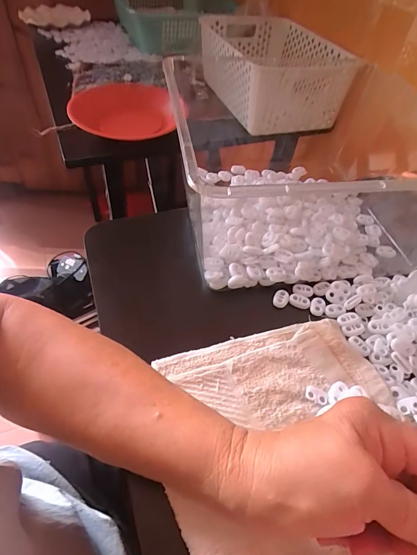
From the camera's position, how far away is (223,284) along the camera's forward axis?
36.3 cm

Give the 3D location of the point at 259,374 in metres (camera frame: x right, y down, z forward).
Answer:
(0.045, 0.085, 0.296)

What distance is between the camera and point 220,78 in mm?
679

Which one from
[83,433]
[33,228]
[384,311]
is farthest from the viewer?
[33,228]

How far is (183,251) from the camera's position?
41.2cm

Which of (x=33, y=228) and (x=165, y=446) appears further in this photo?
(x=33, y=228)

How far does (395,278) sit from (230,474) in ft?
0.983

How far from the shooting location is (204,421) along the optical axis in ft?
0.678

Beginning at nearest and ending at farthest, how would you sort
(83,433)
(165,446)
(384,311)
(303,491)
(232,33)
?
(303,491), (165,446), (83,433), (384,311), (232,33)

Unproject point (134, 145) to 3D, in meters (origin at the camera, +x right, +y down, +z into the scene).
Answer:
(-0.112, -0.199, 0.510)

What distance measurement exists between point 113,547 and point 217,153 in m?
0.565

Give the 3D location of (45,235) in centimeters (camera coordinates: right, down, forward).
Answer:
(-77.5, -20.2, 161.4)

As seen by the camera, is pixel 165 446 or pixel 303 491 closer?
pixel 303 491

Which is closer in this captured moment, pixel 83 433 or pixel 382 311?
pixel 83 433

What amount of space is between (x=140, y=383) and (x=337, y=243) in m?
0.285

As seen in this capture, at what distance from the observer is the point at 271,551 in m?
0.217

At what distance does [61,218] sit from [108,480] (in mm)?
1389

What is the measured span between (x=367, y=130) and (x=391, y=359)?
591 millimetres

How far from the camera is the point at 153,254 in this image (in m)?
0.407

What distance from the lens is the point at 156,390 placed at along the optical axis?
0.224 meters

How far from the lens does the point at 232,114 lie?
640 mm

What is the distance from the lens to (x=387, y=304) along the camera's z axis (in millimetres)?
359

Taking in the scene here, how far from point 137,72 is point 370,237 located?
0.590 meters
